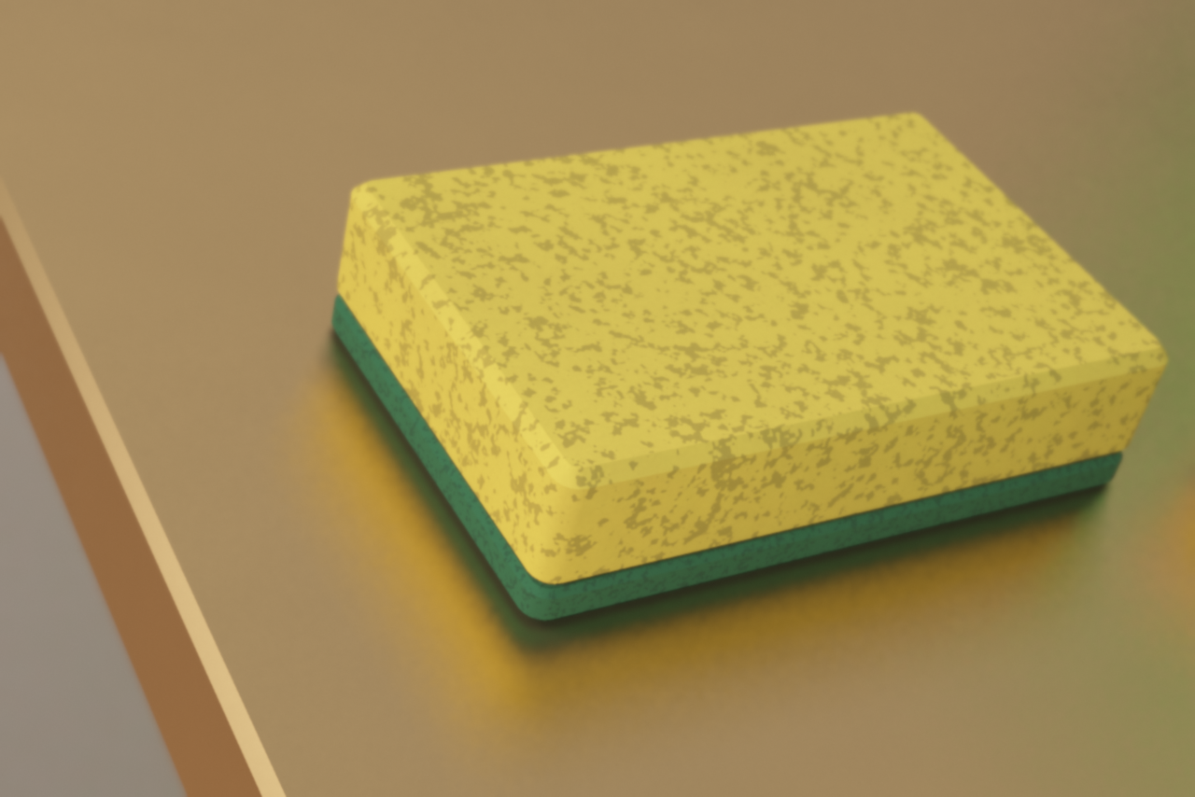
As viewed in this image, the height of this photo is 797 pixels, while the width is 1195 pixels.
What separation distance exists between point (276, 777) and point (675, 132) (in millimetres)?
178

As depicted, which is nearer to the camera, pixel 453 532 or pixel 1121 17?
pixel 453 532

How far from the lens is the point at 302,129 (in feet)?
1.25

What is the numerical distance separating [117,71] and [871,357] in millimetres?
152

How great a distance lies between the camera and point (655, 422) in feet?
0.96

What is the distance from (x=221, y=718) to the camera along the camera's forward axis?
276 mm

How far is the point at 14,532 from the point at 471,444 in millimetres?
524

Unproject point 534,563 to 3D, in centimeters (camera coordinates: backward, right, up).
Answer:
(-29.0, -0.8, -2.2)

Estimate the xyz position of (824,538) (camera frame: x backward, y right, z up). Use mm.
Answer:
(-316, 33, -21)

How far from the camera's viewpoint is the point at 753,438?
0.964 ft

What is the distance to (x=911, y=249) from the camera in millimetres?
338

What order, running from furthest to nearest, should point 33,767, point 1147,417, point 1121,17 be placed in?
point 33,767, point 1121,17, point 1147,417

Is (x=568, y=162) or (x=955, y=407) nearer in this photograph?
(x=955, y=407)

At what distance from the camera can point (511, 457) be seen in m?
0.29

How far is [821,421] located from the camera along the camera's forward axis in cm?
29.9

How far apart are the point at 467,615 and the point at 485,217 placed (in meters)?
0.06

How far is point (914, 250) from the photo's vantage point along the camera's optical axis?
0.34 m
